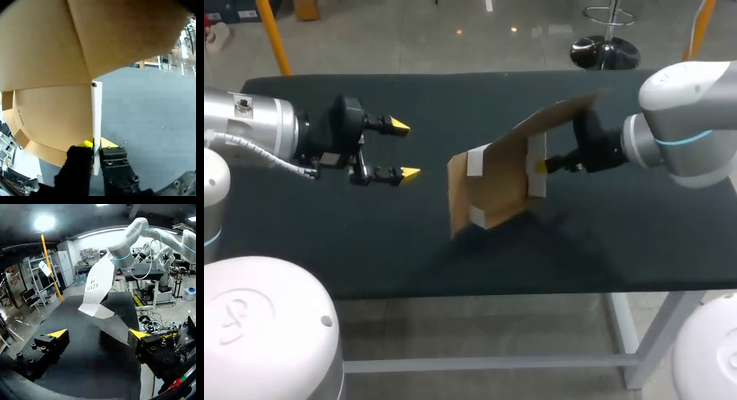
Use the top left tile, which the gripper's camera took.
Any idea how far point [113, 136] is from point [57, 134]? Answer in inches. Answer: 5.3 inches
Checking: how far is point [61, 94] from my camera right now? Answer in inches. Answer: Somewhere near 4.4 inches.
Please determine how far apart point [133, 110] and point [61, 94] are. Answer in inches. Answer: It comes to 8.1 inches.
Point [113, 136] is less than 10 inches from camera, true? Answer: yes
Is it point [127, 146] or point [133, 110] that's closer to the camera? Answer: It looks like point [127, 146] is nearer.
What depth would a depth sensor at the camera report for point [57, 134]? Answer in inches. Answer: 5.2 inches or so.
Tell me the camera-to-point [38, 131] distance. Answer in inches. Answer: The depth is 5.5 inches.
